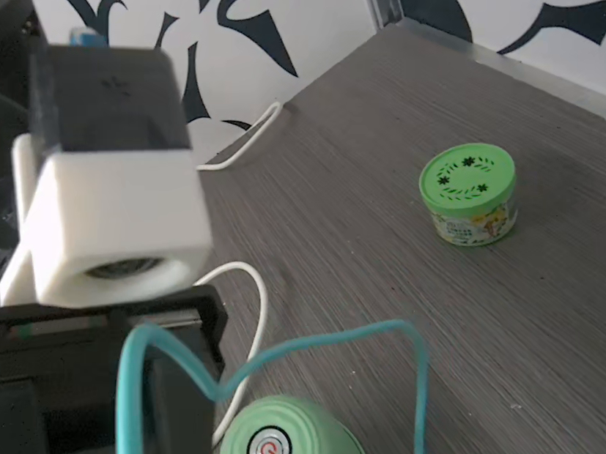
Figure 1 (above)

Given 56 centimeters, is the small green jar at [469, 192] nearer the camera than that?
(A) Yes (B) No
A
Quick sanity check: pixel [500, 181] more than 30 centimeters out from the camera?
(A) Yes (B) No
A
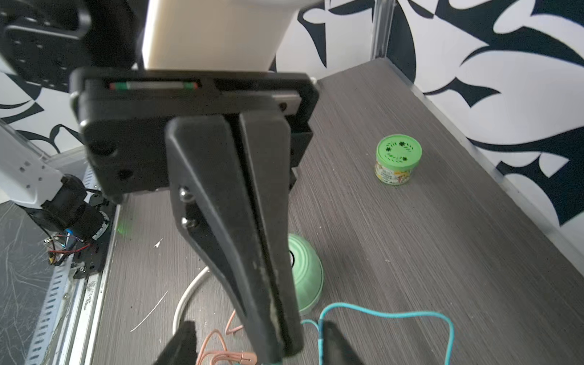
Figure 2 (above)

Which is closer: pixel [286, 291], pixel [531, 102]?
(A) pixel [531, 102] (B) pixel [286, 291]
B
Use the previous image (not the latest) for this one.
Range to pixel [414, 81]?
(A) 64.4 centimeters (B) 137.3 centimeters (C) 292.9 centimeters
A
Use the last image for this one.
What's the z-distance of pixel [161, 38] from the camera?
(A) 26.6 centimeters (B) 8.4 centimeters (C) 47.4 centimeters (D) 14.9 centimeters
B
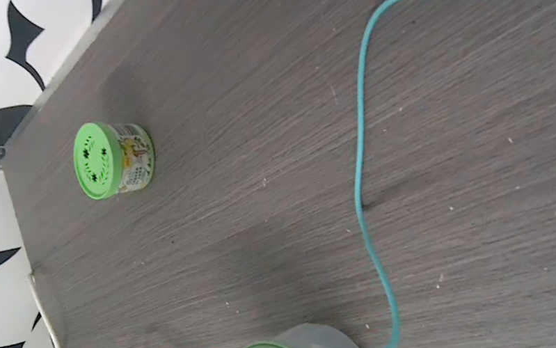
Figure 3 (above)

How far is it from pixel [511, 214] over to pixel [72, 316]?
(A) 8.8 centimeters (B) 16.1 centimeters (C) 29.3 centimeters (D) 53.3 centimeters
D
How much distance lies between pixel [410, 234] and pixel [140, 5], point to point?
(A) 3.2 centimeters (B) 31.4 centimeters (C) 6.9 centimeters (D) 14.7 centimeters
B
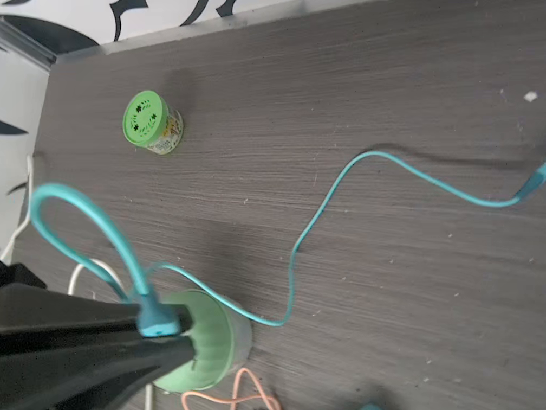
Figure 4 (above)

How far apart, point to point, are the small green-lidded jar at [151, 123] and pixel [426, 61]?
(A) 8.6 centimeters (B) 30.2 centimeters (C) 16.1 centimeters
B
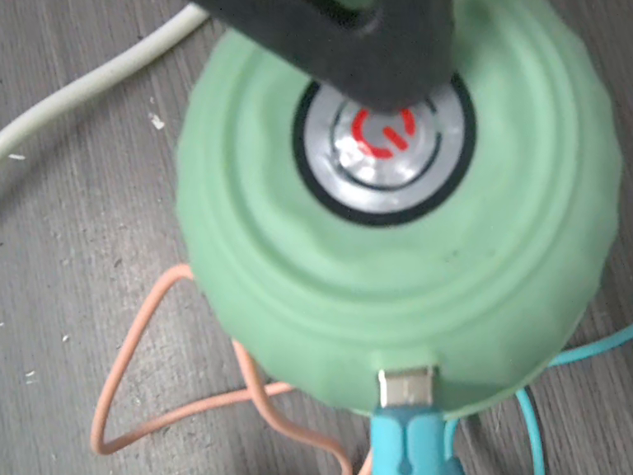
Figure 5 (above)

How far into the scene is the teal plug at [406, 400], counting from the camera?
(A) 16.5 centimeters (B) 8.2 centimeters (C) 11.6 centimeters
B
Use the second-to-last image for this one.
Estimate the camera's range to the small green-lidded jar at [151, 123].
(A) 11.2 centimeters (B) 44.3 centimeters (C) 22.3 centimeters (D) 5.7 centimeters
B
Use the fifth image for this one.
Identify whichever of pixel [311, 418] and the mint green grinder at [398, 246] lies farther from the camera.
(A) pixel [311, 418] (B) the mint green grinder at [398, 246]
A
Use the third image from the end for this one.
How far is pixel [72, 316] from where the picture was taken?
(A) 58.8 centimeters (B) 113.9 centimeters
A
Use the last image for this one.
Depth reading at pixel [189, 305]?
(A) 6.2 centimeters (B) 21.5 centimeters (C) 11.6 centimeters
B
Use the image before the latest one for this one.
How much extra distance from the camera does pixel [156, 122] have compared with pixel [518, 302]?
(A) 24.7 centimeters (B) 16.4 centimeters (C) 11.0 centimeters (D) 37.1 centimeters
C
